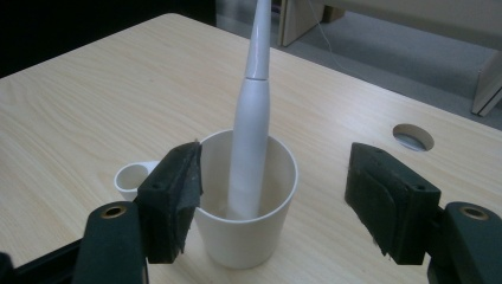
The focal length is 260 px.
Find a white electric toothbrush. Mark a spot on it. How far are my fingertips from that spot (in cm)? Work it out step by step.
Where the fingertips would meet: at (270, 156), depth: about 11.2 cm
White electric toothbrush: at (250, 137), depth: about 17.0 cm
Forward = object depth - fingertip depth = 17.0 - 11.2 = 5.8 cm
Right of the fingertips: about -0.9 cm
Down from the fingertips: about -0.9 cm
Distance = sqrt(forward^2 + right^2 + down^2) = sqrt(5.8^2 + (-0.9)^2 + (-0.9)^2) = 5.9 cm
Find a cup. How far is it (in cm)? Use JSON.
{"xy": [240, 241], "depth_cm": 16.9}
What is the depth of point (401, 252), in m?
0.07
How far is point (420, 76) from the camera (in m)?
1.84
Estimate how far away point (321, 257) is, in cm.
23.0
